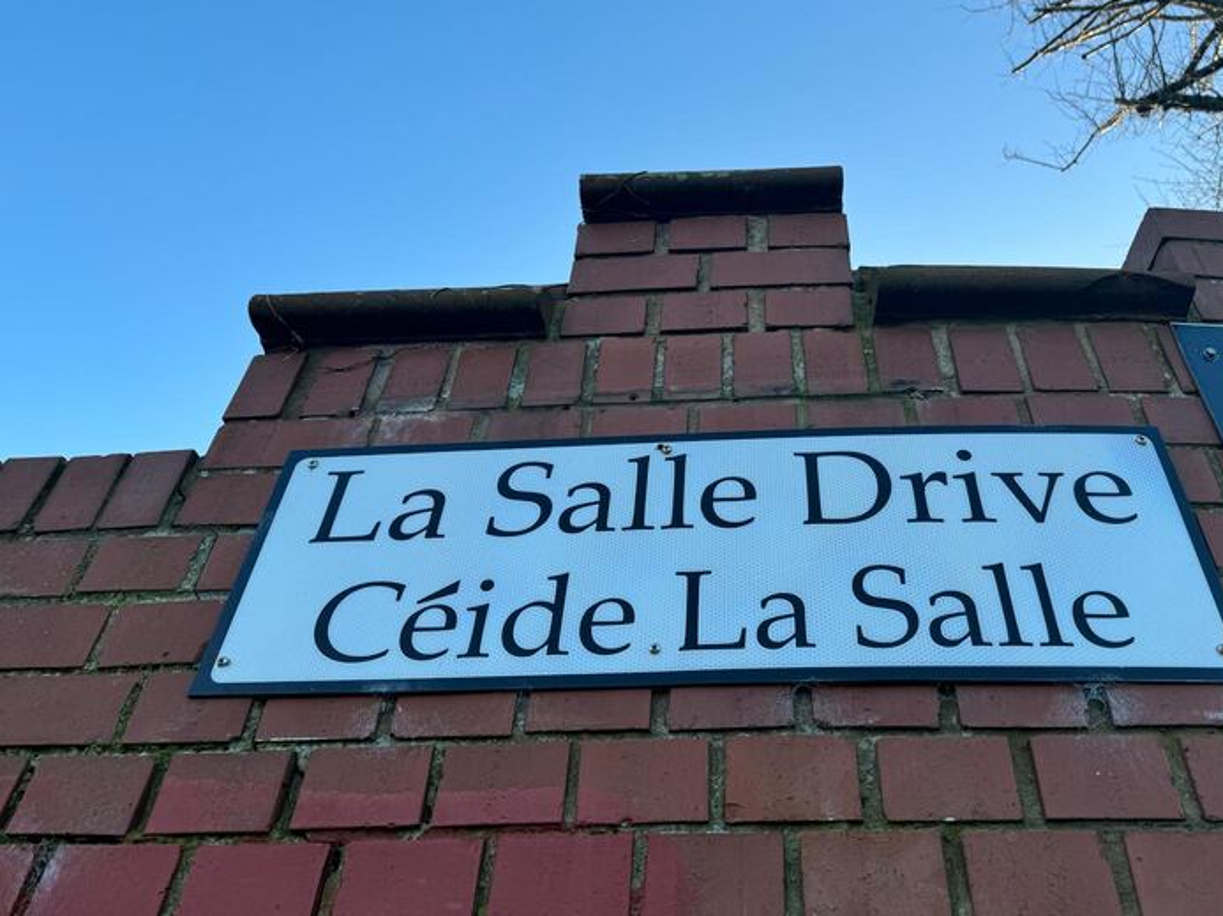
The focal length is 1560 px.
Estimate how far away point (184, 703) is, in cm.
135.9
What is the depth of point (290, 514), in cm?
150.3
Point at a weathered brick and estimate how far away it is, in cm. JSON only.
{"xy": [1103, 779], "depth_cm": 126.4}
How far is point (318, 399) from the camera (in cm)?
163.5
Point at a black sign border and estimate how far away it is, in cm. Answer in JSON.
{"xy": [692, 680], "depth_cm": 133.2}
